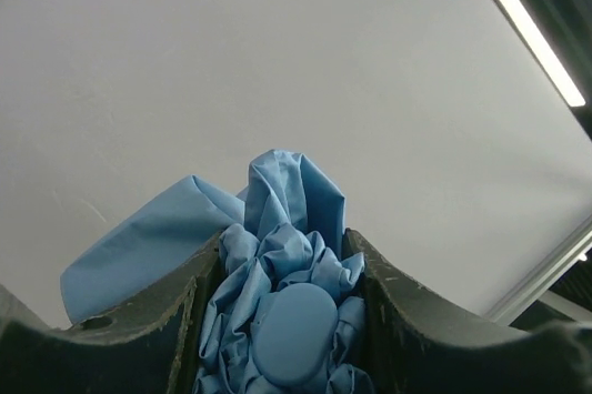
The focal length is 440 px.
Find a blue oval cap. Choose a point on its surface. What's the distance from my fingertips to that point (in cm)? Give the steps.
Where the fingertips would meet: pixel (288, 242), depth ≈ 14.9 cm
Blue oval cap: pixel (293, 330), depth ≈ 9.1 cm
Forward = object depth - fingertip depth = 9.1 - 14.9 = -5.8 cm
Right of the fingertips ≈ 0.2 cm
Down from the fingertips ≈ 1.1 cm
Straight-line distance = √(forward² + right² + down²) = √((-5.8)² + 0.2² + 1.1²) = 5.9 cm
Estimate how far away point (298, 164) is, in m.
0.138
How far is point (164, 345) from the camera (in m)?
0.061
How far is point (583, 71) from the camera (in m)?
2.031
